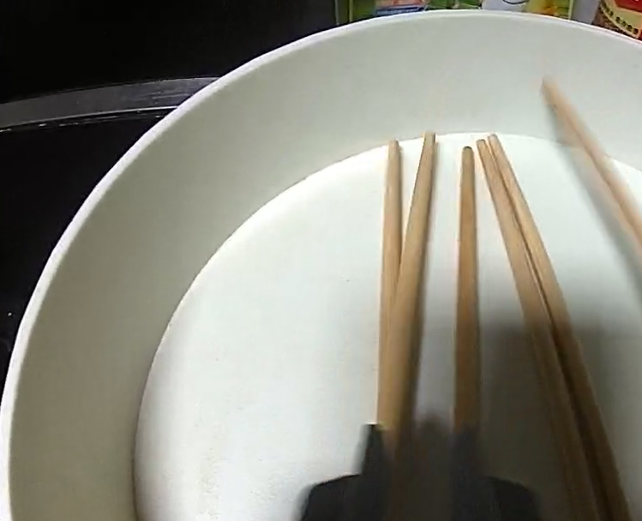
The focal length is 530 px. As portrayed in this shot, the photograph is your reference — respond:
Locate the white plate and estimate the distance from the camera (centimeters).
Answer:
(78, 284), 14.0 centimeters

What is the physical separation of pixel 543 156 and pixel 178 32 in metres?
0.194

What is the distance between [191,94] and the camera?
280 mm

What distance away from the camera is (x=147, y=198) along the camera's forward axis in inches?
6.24

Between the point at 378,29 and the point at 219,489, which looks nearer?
the point at 219,489

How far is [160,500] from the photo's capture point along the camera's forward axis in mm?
150

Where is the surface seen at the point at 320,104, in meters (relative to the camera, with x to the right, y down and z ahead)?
(-0.002, -0.057, 0.188)

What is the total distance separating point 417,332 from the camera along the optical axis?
0.170 metres

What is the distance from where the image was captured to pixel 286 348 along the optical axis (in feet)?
0.570

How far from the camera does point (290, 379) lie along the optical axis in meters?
0.168

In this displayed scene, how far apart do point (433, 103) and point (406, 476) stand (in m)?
0.140

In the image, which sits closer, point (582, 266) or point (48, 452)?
point (48, 452)

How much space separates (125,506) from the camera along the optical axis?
14.6 cm

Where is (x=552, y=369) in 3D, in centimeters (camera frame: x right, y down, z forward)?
(7.4, 3.5, 15.6)

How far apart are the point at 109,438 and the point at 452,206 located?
0.482 feet

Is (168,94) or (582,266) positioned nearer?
(582,266)

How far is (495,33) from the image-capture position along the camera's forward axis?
179 millimetres

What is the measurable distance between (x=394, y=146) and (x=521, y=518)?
6.33 inches
